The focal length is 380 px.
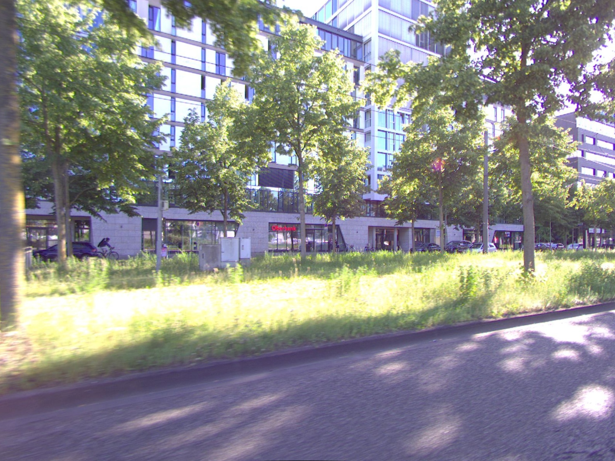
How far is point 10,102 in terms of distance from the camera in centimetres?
409

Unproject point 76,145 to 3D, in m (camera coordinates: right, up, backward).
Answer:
(-8.44, 2.97, -13.79)

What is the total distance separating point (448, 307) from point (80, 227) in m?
39.9

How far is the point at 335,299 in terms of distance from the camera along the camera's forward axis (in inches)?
255

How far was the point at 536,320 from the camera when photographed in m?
6.54

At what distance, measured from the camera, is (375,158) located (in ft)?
168

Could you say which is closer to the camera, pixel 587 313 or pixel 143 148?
pixel 587 313

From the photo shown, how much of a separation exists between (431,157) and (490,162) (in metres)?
11.2

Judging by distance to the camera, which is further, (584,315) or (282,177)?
(282,177)

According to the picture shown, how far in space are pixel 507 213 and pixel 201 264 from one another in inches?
1809

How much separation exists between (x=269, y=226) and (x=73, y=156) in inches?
1252

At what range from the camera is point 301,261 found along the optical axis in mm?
17334

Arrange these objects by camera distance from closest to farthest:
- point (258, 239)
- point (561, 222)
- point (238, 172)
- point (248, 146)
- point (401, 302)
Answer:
point (401, 302) → point (248, 146) → point (238, 172) → point (258, 239) → point (561, 222)

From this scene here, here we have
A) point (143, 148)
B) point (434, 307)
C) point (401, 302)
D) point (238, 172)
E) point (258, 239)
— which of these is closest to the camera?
point (434, 307)

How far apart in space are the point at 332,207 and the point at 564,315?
27624mm

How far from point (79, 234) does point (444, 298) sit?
39.5m

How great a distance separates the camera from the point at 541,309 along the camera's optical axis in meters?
6.92

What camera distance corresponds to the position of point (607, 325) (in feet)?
20.7

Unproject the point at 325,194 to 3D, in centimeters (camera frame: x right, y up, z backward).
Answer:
(163, 305, -3365)

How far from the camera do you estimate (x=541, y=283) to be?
8479 mm

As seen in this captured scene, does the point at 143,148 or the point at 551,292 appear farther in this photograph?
the point at 143,148

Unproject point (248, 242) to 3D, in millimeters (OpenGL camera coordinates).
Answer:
(-2569, -515, -16294)

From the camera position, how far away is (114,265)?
41.6 ft
